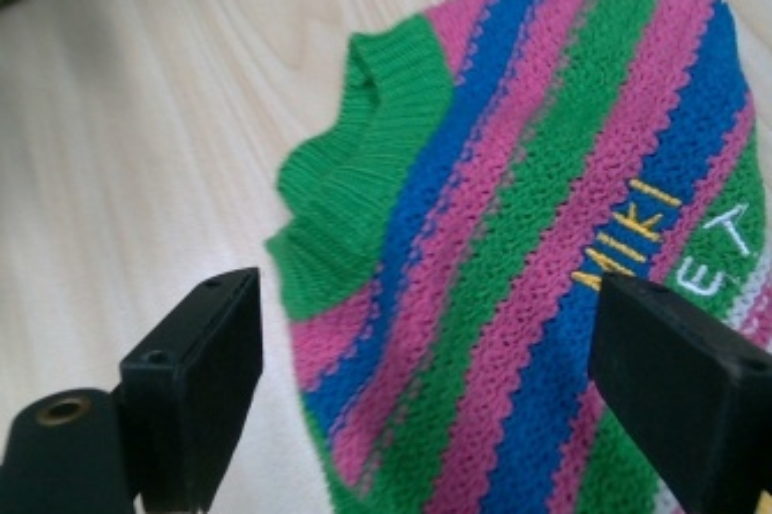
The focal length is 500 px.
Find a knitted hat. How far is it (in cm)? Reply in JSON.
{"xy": [535, 252], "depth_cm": 12.7}
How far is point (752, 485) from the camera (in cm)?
6.6
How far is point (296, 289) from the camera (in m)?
0.139
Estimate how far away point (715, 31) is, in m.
0.138
